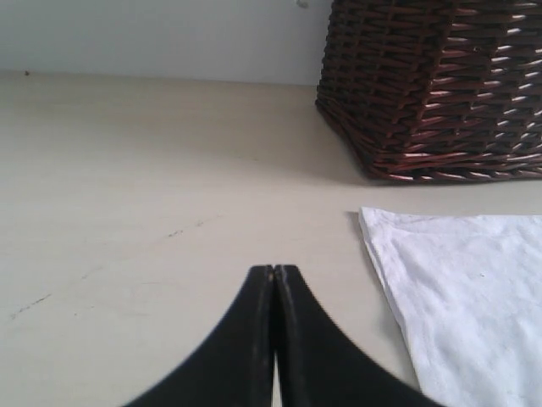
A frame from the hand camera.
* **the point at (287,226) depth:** 39.1 cm
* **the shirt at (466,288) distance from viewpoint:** 34.8 cm
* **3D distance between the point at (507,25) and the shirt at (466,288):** 22.4 cm
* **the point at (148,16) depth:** 58.3 cm
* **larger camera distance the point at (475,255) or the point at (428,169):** the point at (428,169)
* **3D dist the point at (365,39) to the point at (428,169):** 15.5 cm
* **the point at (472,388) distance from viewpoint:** 27.8 cm
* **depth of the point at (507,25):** 35.6 cm
